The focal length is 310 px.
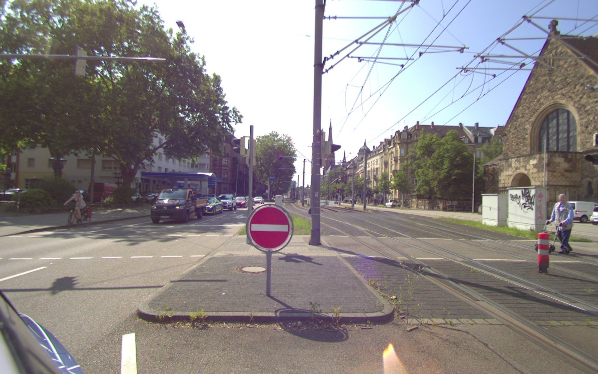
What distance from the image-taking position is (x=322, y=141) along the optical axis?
9.30 m

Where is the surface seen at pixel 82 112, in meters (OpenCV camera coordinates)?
(-18.09, -6.03, 26.49)

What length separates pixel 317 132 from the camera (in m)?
9.19

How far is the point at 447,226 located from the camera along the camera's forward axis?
17.6 m

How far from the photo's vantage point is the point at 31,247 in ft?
29.4

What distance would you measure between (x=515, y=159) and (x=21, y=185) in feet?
240

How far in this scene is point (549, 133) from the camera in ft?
120

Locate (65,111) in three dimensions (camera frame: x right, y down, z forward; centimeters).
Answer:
(-1828, -579, 2482)

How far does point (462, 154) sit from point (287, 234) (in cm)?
4263

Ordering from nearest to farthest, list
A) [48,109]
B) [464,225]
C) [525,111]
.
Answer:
[464,225], [48,109], [525,111]

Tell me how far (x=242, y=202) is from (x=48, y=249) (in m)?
31.0

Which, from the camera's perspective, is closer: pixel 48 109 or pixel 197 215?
pixel 197 215

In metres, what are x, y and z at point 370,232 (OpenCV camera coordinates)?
(3.25, 1.96, 13.29)

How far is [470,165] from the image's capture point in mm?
47212

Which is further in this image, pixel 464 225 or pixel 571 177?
pixel 571 177

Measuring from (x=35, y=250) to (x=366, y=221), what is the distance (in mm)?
16315

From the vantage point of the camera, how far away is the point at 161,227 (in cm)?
1518

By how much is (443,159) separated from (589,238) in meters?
40.2

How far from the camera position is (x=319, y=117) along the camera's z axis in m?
9.19

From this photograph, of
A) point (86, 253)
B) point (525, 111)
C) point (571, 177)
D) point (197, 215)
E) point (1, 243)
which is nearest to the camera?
point (86, 253)

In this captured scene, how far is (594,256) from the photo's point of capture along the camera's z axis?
28.1ft

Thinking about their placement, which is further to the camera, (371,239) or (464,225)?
(464,225)

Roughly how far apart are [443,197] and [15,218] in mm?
47754
